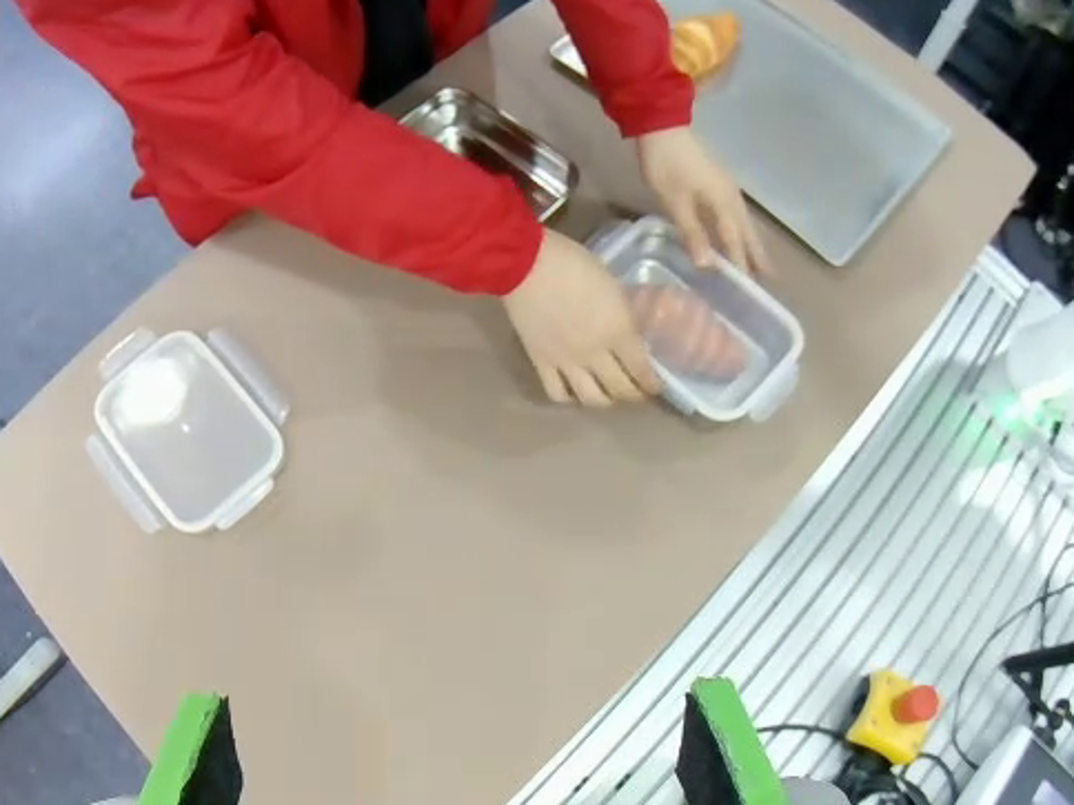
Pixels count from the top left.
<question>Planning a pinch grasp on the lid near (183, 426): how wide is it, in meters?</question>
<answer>Approx. 0.137 m</answer>
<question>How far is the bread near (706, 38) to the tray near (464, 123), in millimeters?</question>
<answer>Approx. 301 mm</answer>
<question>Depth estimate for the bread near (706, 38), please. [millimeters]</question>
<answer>Approx. 787 mm</answer>
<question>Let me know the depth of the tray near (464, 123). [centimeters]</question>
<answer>Approx. 79.4 cm</answer>
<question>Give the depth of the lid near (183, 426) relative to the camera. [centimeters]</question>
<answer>Approx. 72.8 cm</answer>
